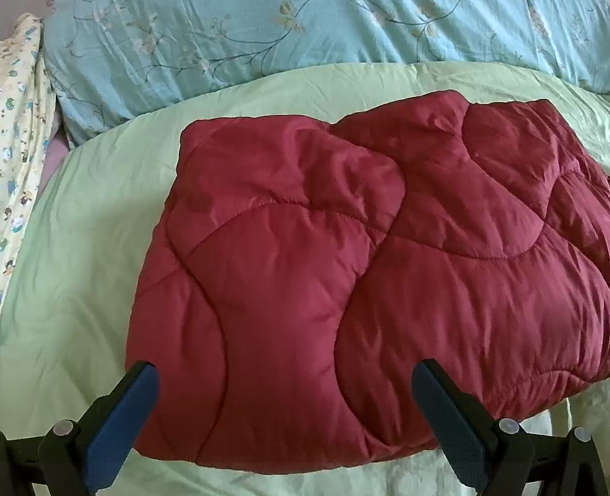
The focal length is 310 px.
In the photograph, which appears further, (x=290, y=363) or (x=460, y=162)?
(x=460, y=162)

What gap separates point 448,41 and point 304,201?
0.560 meters

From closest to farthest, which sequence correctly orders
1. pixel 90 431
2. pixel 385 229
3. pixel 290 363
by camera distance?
pixel 90 431, pixel 290 363, pixel 385 229

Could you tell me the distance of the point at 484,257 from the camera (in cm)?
17.4

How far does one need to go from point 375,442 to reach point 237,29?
2.060 feet

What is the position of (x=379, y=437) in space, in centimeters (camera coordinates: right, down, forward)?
(4.3, 10.3, 14.4)

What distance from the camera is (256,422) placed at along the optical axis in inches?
5.95

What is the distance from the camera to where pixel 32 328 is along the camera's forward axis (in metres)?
0.306

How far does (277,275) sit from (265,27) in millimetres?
506

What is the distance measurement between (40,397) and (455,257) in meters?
0.459

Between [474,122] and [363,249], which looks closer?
[363,249]

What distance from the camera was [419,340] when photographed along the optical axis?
15.5 cm

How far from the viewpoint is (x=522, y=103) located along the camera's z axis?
27.5cm

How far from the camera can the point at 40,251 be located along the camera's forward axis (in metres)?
0.398

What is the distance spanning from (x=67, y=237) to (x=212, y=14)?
47.7cm

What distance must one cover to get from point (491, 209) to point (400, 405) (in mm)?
148

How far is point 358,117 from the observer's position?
304 millimetres

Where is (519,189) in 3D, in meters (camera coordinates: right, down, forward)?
(0.176, -0.051, 0.205)

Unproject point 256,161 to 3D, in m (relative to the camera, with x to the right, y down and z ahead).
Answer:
(-0.041, -0.075, 0.256)

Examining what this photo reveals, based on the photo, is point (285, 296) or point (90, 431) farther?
point (285, 296)

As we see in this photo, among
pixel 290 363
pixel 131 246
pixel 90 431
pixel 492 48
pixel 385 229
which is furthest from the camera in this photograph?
pixel 492 48

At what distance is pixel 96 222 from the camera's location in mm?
411

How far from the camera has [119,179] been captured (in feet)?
1.525
